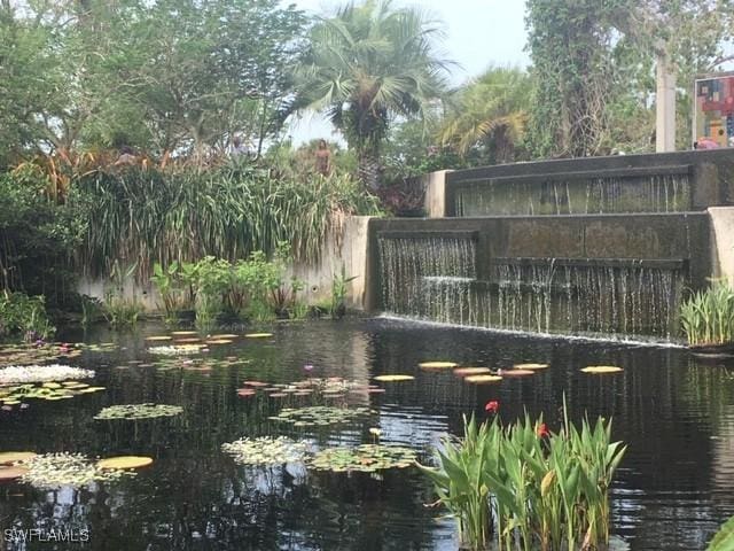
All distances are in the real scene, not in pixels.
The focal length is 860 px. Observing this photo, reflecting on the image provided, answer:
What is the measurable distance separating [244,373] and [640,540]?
450cm

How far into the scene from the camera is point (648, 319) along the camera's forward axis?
8758 millimetres

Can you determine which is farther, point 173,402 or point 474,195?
point 474,195

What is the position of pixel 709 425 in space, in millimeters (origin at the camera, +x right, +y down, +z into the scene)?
(1964, 859, 4930)

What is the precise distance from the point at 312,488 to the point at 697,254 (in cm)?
592

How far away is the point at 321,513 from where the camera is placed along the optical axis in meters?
3.59

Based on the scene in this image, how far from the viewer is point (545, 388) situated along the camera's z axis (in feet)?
20.1

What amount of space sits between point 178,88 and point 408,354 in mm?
11342

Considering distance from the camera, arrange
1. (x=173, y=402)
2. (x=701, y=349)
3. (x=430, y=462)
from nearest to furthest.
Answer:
(x=430, y=462) → (x=173, y=402) → (x=701, y=349)

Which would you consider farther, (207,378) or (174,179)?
(174,179)

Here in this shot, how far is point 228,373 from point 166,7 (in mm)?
12277

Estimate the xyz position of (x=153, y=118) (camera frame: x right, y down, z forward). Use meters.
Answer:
(-4.62, -3.38, 18.55)

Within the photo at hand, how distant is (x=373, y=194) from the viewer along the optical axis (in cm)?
1574

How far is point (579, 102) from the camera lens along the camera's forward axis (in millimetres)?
17922

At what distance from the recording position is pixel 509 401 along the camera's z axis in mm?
5703

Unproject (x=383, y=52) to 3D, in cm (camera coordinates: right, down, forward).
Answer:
(33, -439, 1692)

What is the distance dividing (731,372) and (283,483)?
4.10 m

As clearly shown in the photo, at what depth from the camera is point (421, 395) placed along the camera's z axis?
606 centimetres

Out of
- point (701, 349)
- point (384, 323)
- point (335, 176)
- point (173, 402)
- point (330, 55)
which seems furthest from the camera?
point (330, 55)

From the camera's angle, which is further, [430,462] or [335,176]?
[335,176]

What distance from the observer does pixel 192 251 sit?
12383 millimetres

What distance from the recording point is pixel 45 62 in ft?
39.5

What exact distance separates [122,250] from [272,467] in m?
8.57
